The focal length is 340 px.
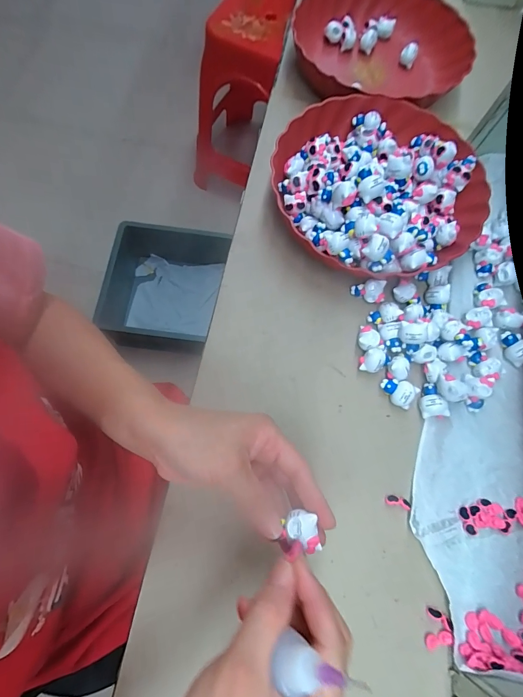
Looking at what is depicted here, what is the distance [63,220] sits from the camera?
5.375 feet

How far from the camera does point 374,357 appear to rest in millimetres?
349

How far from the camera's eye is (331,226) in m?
0.367

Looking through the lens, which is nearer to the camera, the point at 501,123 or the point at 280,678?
the point at 280,678

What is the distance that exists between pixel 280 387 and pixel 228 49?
93.6 cm

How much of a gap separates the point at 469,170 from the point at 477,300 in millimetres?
154

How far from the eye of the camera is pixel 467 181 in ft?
1.346

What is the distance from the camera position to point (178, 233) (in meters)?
1.073

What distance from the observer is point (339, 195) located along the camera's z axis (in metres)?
0.342

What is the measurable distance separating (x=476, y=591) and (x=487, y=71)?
0.812 meters

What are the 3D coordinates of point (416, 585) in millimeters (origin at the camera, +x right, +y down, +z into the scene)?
(139, 214, 306)

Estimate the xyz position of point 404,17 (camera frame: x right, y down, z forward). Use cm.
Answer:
(21.0, -48.7, 51.6)

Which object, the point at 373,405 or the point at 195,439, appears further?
the point at 373,405

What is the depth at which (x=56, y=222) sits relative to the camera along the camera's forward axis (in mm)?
1629

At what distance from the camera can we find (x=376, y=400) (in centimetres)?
35.7

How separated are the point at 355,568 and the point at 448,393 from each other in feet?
0.615

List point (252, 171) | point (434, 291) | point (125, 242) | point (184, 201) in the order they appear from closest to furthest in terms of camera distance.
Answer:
point (434, 291) → point (252, 171) → point (125, 242) → point (184, 201)

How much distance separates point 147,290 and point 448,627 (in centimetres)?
109.9

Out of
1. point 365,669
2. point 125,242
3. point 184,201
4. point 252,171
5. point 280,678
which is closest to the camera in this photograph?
point 280,678

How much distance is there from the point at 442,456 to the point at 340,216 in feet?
0.862

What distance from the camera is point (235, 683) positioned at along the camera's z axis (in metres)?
0.157

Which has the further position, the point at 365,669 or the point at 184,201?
the point at 184,201

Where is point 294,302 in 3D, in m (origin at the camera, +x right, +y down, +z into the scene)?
(0.037, -0.051, 0.384)
